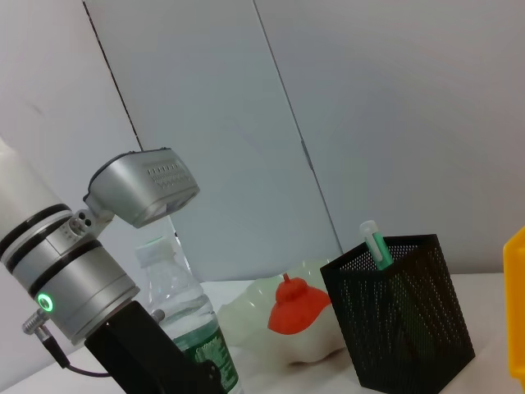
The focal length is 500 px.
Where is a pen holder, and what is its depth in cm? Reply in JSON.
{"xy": [399, 318], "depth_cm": 36.6}
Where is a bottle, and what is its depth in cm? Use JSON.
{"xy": [190, 323], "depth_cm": 43.7}
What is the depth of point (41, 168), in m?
0.882
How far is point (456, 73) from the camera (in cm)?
54.2
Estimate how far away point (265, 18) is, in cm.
70.6
